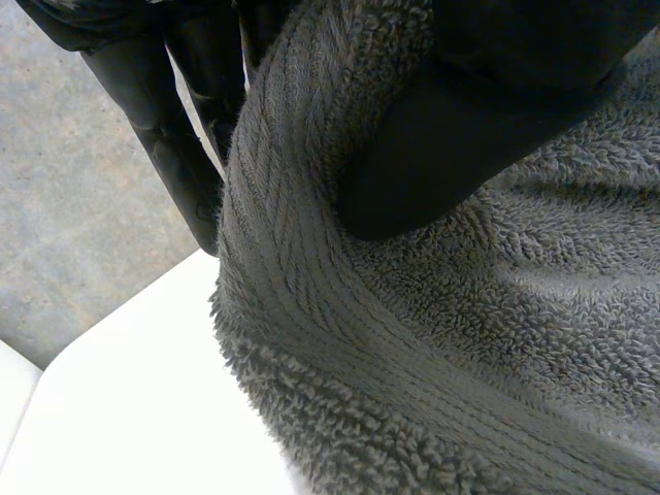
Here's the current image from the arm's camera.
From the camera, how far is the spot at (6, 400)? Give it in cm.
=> Around 47 cm.
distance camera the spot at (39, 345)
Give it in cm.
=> Around 56 cm.
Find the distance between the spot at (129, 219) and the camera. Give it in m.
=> Around 0.57 m.
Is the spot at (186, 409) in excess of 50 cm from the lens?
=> No.
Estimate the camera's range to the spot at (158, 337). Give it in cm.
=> Around 47 cm.
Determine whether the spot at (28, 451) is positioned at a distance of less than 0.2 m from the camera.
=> No.
